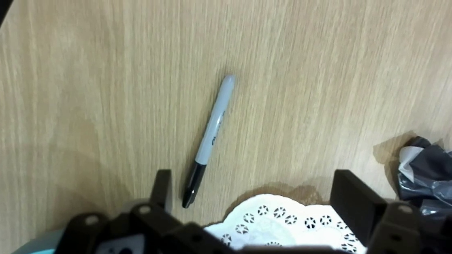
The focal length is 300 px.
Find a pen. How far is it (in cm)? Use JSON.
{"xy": [227, 83], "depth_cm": 25.9}
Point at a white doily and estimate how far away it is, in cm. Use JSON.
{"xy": [269, 221], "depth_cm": 31.3}
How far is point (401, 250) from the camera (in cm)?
8.6
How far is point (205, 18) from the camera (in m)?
0.25
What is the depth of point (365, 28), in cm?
26.5
